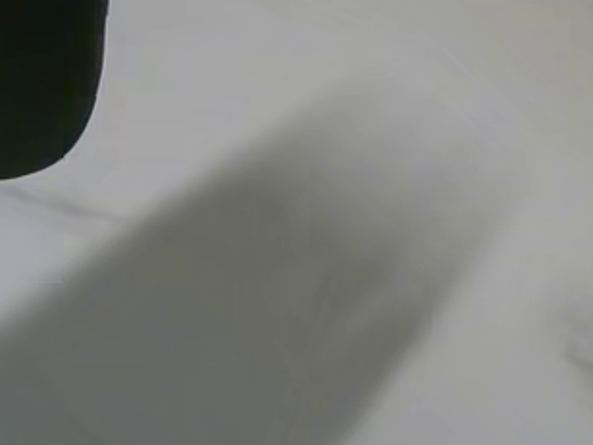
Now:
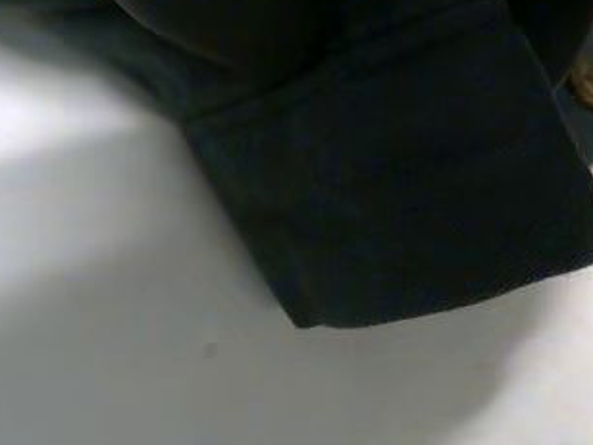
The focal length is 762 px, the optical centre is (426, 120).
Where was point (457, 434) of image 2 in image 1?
out of view
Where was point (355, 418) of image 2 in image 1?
out of view
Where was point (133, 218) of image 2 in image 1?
out of view
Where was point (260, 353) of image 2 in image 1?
out of view
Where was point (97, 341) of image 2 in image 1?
out of view
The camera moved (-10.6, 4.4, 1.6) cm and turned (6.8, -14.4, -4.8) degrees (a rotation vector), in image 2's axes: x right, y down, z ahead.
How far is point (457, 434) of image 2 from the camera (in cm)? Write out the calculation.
In image 1: out of view, so can't triangulate
Estimated depth ≈ 13.3 cm
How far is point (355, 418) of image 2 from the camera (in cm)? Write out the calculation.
In image 1: out of view, so can't triangulate
Estimated depth ≈ 12.6 cm
